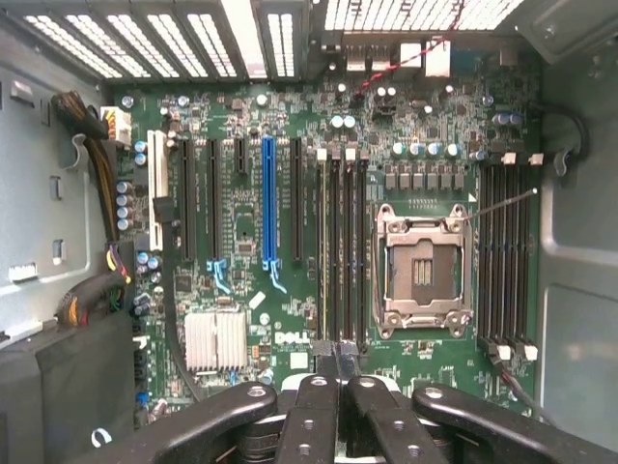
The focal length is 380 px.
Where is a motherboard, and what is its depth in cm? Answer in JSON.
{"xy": [329, 197], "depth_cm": 28.7}
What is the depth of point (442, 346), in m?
0.297
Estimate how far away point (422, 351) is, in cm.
29.7
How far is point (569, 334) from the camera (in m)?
0.265
